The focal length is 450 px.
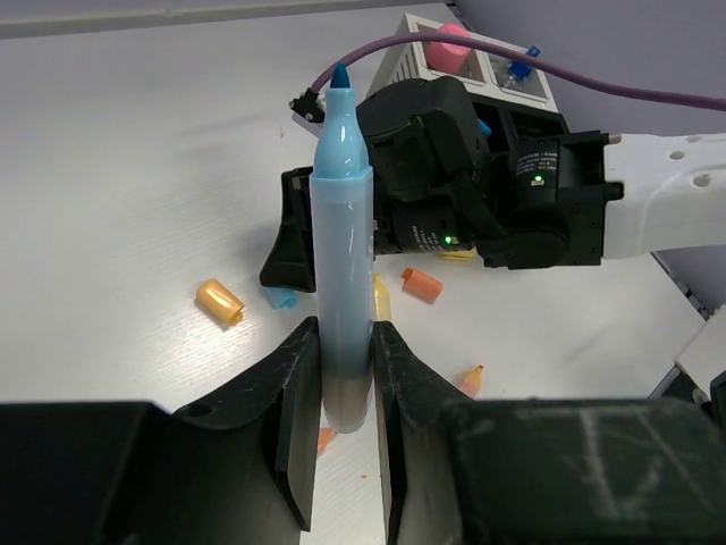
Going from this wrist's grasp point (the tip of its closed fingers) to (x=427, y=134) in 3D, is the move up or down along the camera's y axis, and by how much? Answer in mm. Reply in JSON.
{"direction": "up", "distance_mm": 100}

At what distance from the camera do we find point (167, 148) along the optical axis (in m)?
0.463

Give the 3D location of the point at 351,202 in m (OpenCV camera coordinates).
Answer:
(-0.004, -0.019, 0.113)

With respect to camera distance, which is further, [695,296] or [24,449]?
[695,296]

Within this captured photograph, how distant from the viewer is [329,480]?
0.376 m

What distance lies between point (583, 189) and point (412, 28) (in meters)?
0.344

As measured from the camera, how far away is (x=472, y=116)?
27.4 cm

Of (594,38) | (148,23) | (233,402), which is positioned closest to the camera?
(233,402)

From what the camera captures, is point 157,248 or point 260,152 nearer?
point 157,248

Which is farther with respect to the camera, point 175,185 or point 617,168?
point 175,185

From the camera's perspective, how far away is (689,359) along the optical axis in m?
0.612

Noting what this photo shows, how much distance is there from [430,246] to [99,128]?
1.193ft

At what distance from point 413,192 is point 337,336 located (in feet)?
0.570

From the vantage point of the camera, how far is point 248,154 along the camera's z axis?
1.630ft

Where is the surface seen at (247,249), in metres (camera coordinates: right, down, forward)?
(-0.119, -0.030, 0.446)

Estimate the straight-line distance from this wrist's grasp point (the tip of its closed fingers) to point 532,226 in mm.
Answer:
167

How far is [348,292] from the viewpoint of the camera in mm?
123

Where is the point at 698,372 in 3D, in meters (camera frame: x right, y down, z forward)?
(0.459, 0.130, 0.607)

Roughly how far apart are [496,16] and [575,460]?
95.4 cm

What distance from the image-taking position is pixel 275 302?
0.432 metres

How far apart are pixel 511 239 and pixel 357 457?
240 millimetres

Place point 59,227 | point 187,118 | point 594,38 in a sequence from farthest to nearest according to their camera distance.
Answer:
point 594,38
point 187,118
point 59,227

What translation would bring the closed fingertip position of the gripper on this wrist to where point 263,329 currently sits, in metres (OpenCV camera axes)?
(-0.090, 0.031, 0.266)

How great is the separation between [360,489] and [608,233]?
0.284 m

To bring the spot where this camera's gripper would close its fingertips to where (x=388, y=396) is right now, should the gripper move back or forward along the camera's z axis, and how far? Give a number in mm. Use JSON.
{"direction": "back", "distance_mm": 64}

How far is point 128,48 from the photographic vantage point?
0.502 metres

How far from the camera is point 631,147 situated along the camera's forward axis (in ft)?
0.871
